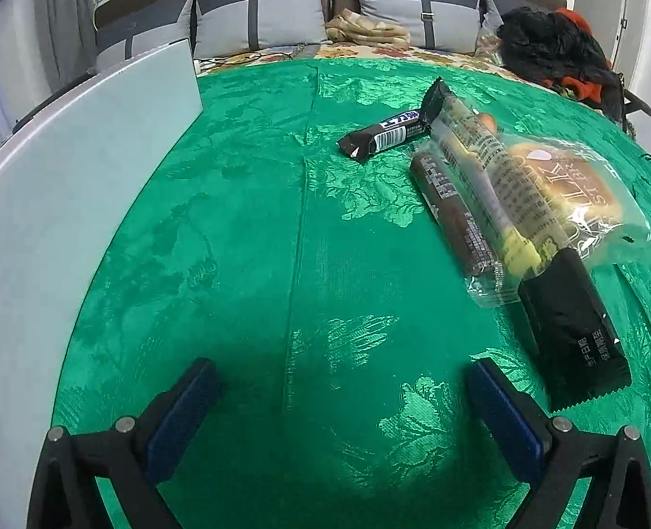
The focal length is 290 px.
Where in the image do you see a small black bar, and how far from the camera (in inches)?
x=383, y=135, 8 inches
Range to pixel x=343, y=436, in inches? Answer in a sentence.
Measured from the camera, pixel x=343, y=436 is 4 inches away.
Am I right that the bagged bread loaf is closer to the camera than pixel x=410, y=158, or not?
yep
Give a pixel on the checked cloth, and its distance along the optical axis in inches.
I don't see a checked cloth.
